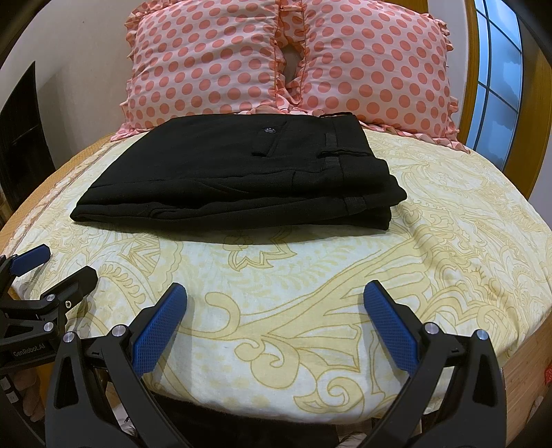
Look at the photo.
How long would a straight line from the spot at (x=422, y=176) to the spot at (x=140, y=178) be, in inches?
around 13.1 inches
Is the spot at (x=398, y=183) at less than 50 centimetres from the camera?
yep
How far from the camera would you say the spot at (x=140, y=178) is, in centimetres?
around 18.4 centimetres
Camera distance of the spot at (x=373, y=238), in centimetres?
around 15.2 centimetres
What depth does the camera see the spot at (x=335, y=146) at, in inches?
around 8.1 inches
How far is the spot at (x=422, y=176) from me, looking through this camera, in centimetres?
around 22.5 centimetres
